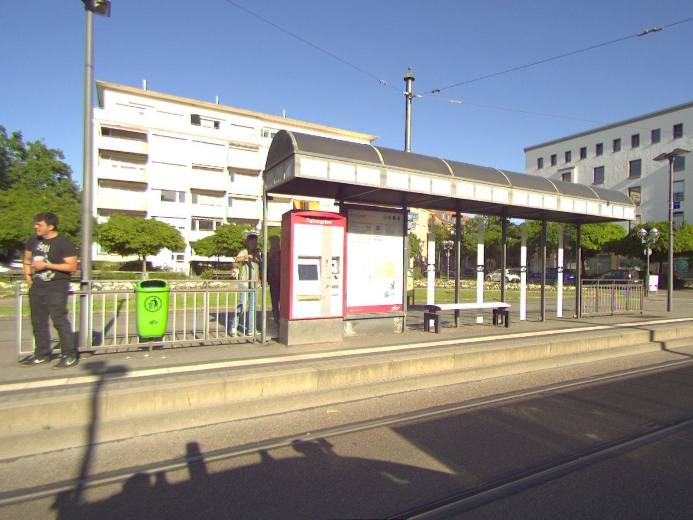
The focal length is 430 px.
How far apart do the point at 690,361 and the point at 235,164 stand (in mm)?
48678

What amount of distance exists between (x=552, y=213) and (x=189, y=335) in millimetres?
8208

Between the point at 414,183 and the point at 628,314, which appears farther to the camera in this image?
the point at 628,314

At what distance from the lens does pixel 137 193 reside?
1801 inches

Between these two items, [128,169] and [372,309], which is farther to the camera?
[128,169]

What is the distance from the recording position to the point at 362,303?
7.42 meters

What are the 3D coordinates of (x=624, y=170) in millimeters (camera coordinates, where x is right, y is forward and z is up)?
(31846, 46880, 9825)

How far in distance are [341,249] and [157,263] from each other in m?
36.2

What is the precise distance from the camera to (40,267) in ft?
16.5

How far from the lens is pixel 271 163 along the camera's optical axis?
6.20 meters

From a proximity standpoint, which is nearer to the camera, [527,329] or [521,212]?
[527,329]

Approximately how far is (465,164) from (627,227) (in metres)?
39.6

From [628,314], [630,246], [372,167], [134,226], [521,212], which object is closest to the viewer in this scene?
[372,167]

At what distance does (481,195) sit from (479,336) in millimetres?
2231

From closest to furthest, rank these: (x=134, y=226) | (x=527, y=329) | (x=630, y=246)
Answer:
(x=527, y=329) → (x=134, y=226) → (x=630, y=246)

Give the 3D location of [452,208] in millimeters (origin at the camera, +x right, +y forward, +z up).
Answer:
(2138, 8443, 1001)

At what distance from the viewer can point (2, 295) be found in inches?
584

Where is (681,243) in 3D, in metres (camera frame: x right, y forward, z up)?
(27.26, 32.96, 1.29)

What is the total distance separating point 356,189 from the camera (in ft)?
24.2

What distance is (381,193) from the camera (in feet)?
25.0

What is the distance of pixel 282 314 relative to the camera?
6462 mm

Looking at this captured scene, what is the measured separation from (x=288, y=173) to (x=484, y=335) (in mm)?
4022

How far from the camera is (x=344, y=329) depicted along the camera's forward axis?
7.30 meters
